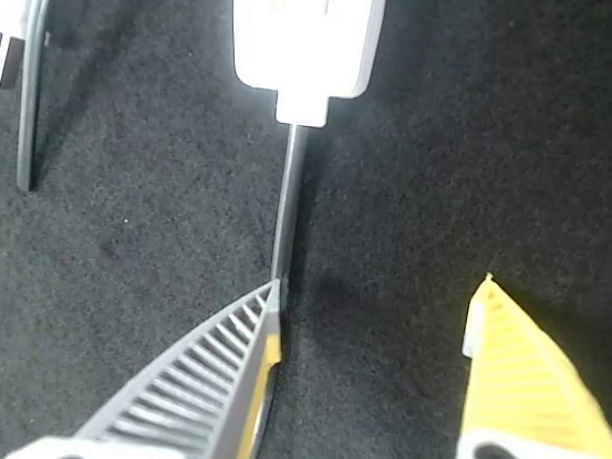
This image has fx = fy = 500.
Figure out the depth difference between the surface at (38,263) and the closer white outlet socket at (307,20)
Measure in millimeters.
It's 49mm deeper.
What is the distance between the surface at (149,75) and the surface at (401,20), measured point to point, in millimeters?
Estimated: 67mm.
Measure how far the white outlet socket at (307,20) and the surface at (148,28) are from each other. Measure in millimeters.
Just about 52mm.
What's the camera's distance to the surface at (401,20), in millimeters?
Its depth is about 115mm.
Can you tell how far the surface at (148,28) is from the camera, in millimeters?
133mm or so.
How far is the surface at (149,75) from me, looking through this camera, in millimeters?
135mm, roughly.
